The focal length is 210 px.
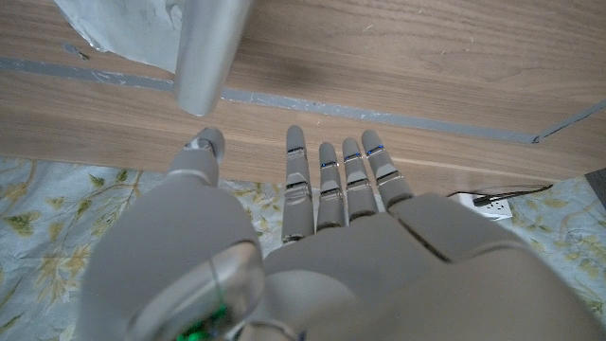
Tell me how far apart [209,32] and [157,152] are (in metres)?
0.32

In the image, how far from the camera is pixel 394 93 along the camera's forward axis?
251 millimetres

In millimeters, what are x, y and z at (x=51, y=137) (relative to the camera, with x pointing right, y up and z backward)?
(-430, 60, -367)

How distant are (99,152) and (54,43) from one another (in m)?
0.26

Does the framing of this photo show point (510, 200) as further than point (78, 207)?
Yes

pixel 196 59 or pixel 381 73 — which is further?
pixel 381 73

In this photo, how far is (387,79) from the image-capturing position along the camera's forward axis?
234mm

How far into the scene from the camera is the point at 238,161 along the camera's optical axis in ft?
1.38

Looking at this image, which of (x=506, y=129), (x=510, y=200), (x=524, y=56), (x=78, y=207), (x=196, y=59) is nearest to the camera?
(x=196, y=59)

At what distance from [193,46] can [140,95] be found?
158mm

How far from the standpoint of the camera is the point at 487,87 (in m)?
0.24

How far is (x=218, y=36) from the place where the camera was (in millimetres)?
159

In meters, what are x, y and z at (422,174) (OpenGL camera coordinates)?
(0.260, 0.001, -0.441)

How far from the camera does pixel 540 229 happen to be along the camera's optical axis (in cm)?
51.3

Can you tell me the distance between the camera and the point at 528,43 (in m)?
0.20

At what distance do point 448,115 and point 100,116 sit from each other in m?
0.49

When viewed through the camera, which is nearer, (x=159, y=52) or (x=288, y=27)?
(x=288, y=27)

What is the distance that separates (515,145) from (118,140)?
66.5 cm

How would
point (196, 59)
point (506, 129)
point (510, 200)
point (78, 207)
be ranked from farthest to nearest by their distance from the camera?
point (510, 200), point (78, 207), point (506, 129), point (196, 59)

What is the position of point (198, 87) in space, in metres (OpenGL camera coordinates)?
(-0.094, 0.076, -0.198)

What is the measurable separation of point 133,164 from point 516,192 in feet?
2.71

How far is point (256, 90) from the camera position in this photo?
255 mm

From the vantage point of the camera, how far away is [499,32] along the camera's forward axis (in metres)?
0.19
